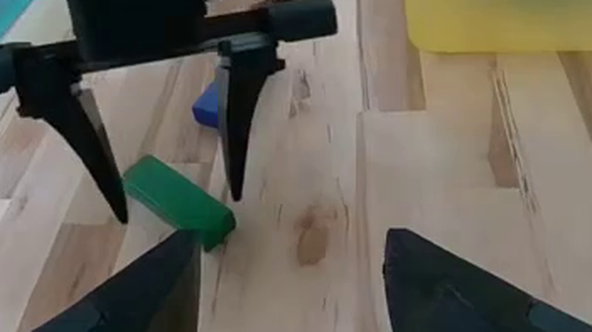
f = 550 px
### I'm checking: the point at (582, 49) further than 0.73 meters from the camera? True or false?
false

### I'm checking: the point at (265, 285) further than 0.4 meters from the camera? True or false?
false

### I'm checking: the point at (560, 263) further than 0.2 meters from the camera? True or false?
true

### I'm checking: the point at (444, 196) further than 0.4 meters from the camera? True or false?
false

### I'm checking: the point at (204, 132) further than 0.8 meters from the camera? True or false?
false

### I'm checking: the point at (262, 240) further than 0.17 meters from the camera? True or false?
true

